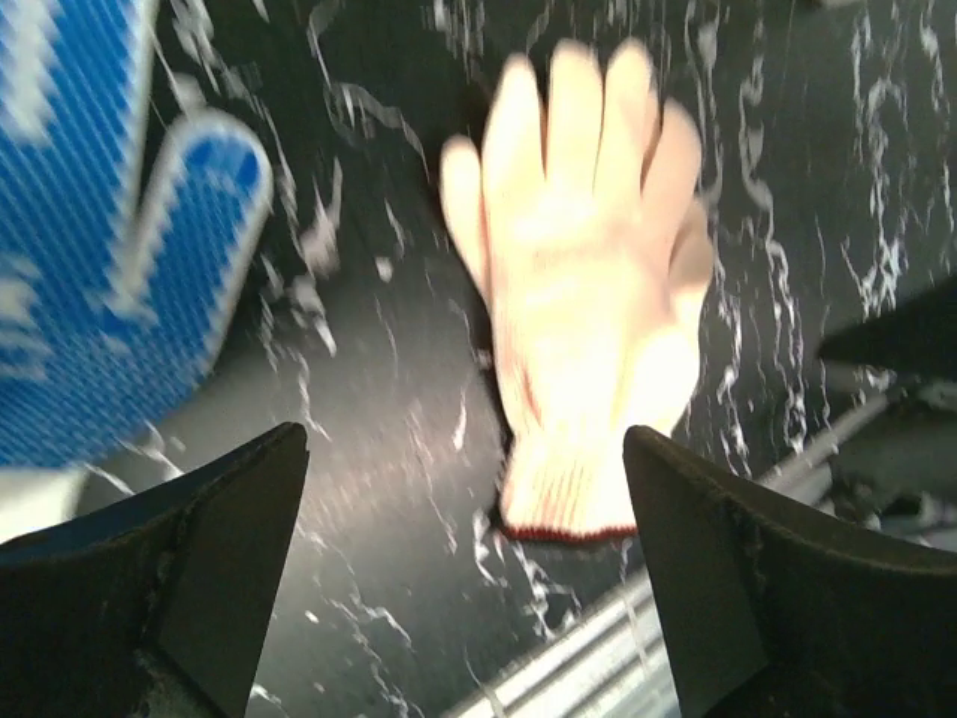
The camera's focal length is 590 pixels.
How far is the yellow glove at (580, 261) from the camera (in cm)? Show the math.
Physical span ≈ 20.9 cm
Opposite edges: (557, 49), (611, 535)
Span in the image = √((611 - 557)² + (535 - 49)²) = 489 px
Distance from the camera = focal length × physical span / span in the image = 590 × 20.9 / 489 = 25.2 cm
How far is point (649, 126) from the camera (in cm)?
27.2
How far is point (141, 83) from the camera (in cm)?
16.7
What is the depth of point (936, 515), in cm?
50.9
